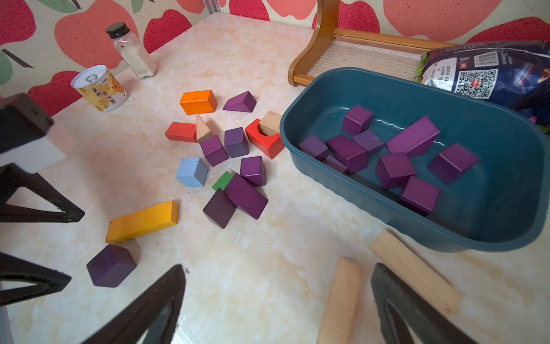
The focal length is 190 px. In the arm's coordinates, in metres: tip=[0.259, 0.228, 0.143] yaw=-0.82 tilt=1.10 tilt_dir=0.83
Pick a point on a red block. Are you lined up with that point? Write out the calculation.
Red block: at (182, 132)
Where the gripper would land if lowered vertically: (295, 297)
Offset right in the image: about -0.187 m
Offset up in the image: about 0.229 m
Image right, in the arm's axes = (cos(yaw), sin(yaw)) = (cos(-0.82), sin(-0.82)) = (0.682, -0.731)
Image up, in the arm's axes = (-sin(yaw), cos(yaw)) = (0.731, 0.682)
Move = offset right * image right + offset up * image up = -0.187 * (0.682, -0.731) + 0.229 * (0.731, 0.682) = (0.040, 0.293) m
Goal = tip + move = (0.259, 0.228) + (0.040, 0.293) = (0.299, 0.521) m
Distance to move = sqrt(0.040^2 + 0.293^2) = 0.296 m
Lined up (within 0.02 m)? 0.296 >= 0.02, so no
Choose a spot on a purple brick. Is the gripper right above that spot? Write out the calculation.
Purple brick: at (413, 141)
Where the gripper would land if lowered vertically: (295, 297)
Offset right in the image: about 0.160 m
Offset up in the image: about 0.154 m
Image right, in the arm's axes = (cos(yaw), sin(yaw)) = (cos(-0.82), sin(-0.82)) = (0.682, -0.731)
Image up, in the arm's axes = (-sin(yaw), cos(yaw)) = (0.731, 0.682)
Move = offset right * image right + offset up * image up = 0.160 * (0.682, -0.731) + 0.154 * (0.731, 0.682) = (0.222, -0.012) m
Goal = tip + move = (0.259, 0.228) + (0.222, -0.012) = (0.481, 0.216) m
Distance to move = sqrt(0.222^2 + (-0.012)^2) = 0.222 m
Lined up (within 0.02 m)? 0.222 >= 0.02, so no
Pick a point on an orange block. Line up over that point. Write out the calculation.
Orange block: at (199, 102)
Where the gripper would land if lowered vertically: (295, 297)
Offset right in the image: about -0.163 m
Offset up in the image: about 0.286 m
Image right, in the arm's axes = (cos(yaw), sin(yaw)) = (cos(-0.82), sin(-0.82)) = (0.682, -0.731)
Image up, in the arm's axes = (-sin(yaw), cos(yaw)) = (0.731, 0.682)
Move = offset right * image right + offset up * image up = -0.163 * (0.682, -0.731) + 0.286 * (0.731, 0.682) = (0.098, 0.314) m
Goal = tip + move = (0.259, 0.228) + (0.098, 0.314) = (0.357, 0.542) m
Distance to move = sqrt(0.098^2 + 0.314^2) = 0.329 m
Lined up to begin with (within 0.02 m)? 0.329 >= 0.02, so no
